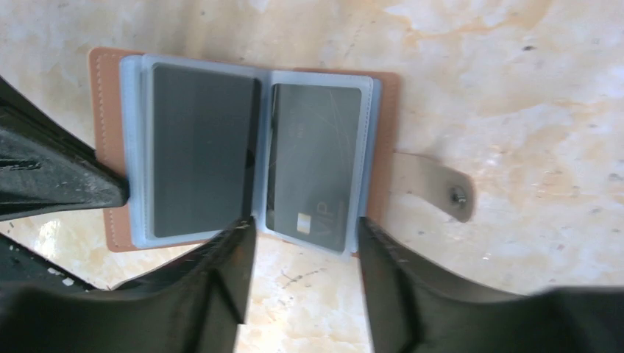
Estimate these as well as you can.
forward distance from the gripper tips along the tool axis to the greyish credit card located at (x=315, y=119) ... 5.0 centimeters
